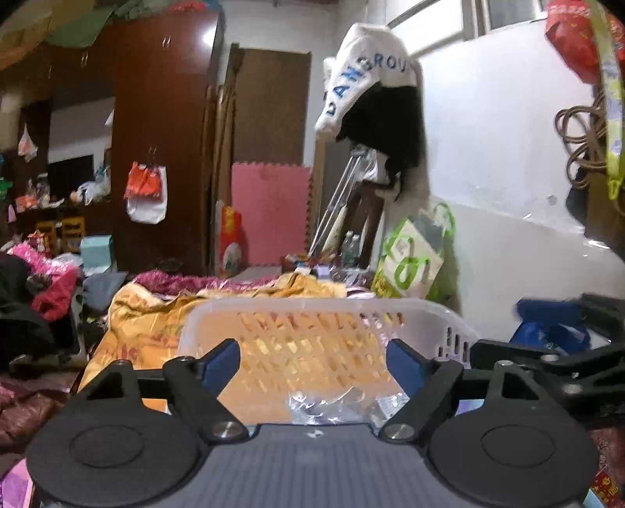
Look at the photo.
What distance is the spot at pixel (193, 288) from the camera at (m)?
About 1.061 m.
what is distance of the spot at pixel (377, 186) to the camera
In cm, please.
About 129.1 cm.
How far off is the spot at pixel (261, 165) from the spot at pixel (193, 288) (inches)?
About 66.2 in.
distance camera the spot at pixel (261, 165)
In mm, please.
About 2399 mm.
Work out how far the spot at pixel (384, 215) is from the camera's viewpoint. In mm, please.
About 1472 mm.
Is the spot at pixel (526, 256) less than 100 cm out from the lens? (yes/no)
Yes.
